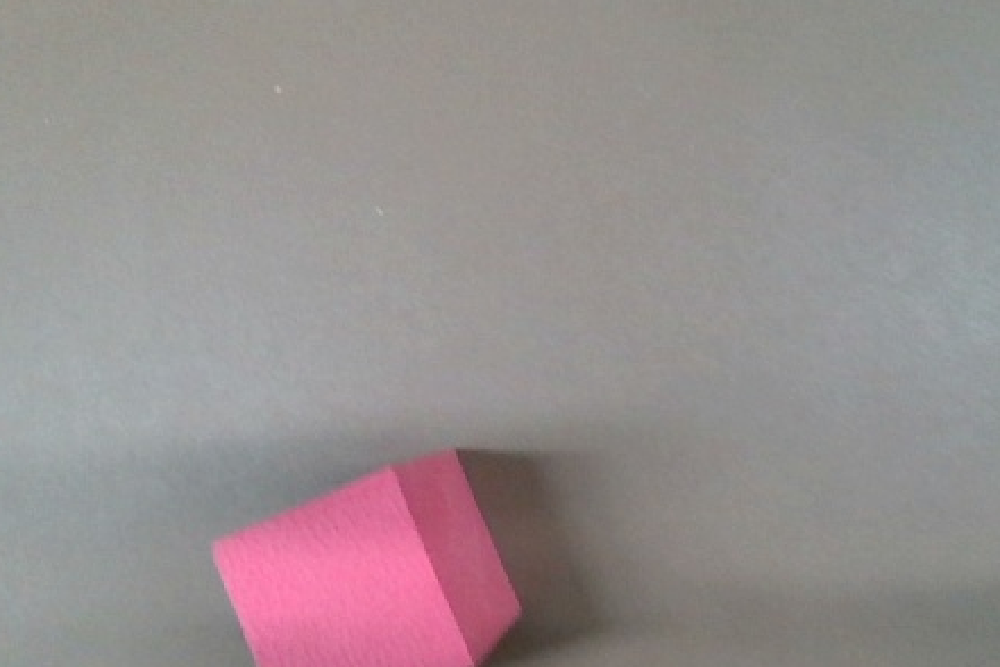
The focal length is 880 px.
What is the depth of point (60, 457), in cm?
33.0
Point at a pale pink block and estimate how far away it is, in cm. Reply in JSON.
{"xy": [370, 593], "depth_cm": 24.0}
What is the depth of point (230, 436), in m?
0.314
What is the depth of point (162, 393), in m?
0.320
